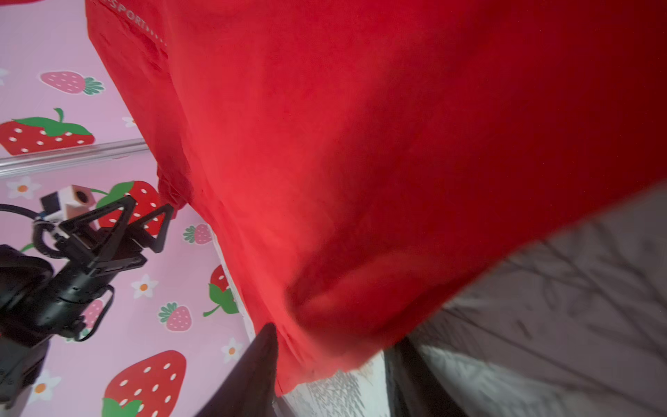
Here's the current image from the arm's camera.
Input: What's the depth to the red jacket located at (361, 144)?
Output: 66 mm.
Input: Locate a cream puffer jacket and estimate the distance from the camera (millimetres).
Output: I can't spot any cream puffer jacket.
